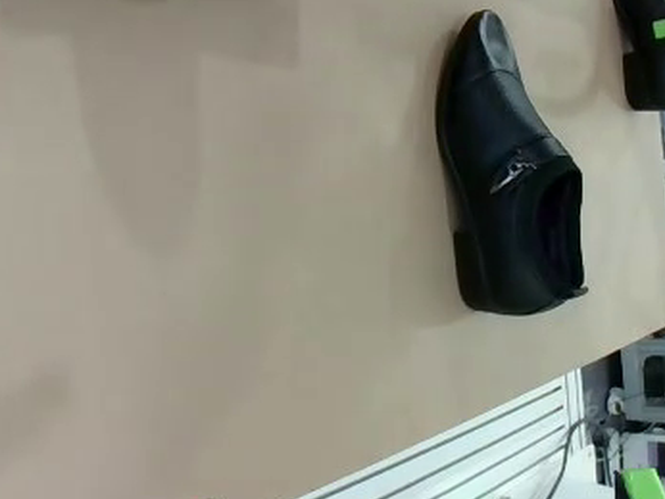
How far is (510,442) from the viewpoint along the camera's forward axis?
0.867 m

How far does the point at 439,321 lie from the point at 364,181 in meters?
0.138

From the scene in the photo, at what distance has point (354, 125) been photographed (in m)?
0.521

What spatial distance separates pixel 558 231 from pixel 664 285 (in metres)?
0.456

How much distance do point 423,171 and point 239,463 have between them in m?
0.280

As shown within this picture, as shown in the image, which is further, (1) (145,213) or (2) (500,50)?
(2) (500,50)

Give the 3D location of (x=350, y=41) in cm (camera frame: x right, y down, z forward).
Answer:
(1.2, -16.0, 52.2)

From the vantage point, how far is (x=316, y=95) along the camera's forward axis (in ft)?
1.626

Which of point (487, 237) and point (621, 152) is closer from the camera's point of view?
point (487, 237)

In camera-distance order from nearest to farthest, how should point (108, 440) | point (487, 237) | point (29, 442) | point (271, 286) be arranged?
point (29, 442)
point (108, 440)
point (271, 286)
point (487, 237)

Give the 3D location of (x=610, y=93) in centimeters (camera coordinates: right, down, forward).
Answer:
(34.7, -20.5, 82.6)

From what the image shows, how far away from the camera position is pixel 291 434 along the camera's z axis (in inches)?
18.19

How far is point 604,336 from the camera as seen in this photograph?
2.554ft

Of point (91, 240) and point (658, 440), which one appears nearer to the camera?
point (91, 240)

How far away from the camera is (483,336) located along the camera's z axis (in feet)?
2.019

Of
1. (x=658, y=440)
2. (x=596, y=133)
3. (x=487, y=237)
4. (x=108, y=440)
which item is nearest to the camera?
(x=108, y=440)

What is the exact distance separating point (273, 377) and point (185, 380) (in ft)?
0.222

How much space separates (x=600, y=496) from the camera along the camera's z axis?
867 mm

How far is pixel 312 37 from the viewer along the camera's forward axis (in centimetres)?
49.6

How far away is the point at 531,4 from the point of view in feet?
2.325

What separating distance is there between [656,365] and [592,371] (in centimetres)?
34.8

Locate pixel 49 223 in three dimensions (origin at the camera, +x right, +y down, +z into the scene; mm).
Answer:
(-155, -16, 360)

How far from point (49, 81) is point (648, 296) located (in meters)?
0.791
